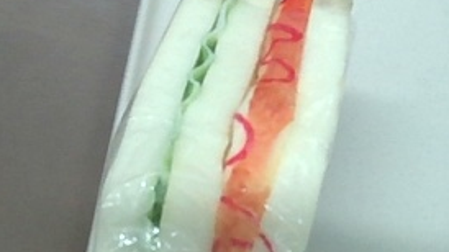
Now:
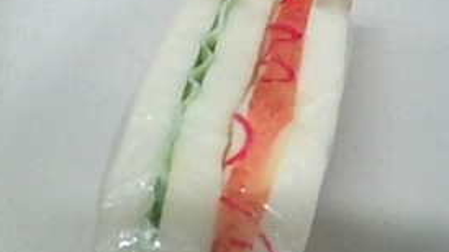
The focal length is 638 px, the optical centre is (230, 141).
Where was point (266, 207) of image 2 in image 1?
moved
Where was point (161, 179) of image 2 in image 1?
moved
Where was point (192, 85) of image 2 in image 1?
moved
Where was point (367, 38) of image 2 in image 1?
[419, 90]
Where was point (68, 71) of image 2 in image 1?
hidden
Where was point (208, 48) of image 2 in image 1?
moved
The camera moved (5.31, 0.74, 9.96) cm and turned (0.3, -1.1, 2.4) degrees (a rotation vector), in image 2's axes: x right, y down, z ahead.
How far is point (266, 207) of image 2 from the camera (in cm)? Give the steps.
In image 1: it moved, so can't triangulate
Estimated depth ≈ 13.8 cm
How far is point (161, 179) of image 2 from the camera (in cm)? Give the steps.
In image 1: it moved, so can't triangulate
Estimated depth ≈ 13.9 cm
